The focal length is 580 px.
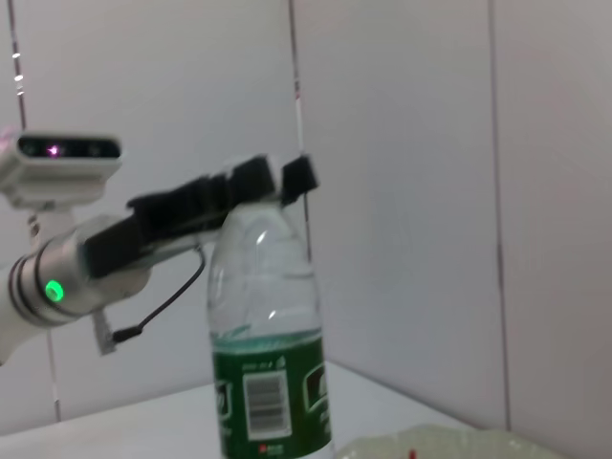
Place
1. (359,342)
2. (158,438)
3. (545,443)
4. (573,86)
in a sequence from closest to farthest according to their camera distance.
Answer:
1. (573,86)
2. (545,443)
3. (158,438)
4. (359,342)

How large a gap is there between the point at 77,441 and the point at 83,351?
0.421 feet

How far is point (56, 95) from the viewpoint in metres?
0.765

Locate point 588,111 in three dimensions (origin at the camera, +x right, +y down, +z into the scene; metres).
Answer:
(0.244, -0.106, 0.517)

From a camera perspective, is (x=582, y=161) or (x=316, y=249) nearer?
(x=582, y=161)

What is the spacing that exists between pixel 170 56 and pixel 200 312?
14.72 inches

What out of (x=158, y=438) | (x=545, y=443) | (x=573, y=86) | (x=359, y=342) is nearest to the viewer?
(x=573, y=86)

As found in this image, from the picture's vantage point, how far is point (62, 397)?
31.20 inches

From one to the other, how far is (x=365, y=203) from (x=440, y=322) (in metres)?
0.199

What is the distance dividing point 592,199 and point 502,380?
0.753ft

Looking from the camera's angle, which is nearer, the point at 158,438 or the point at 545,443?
the point at 545,443

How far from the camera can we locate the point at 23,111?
2.451 feet

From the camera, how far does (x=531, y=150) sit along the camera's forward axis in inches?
22.53

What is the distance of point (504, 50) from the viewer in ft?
1.924

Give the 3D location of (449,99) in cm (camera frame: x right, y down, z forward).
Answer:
(15.6, -14.9, 65.7)

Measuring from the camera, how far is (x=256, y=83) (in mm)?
888

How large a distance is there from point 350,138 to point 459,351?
1.079 ft

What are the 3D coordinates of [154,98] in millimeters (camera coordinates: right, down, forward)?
(-222, -188, 820)

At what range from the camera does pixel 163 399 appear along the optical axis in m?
0.834

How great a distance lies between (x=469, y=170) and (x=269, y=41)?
41.4 centimetres

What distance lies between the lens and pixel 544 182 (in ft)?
1.850

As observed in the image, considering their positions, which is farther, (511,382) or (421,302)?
(421,302)

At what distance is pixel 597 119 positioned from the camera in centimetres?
51.0
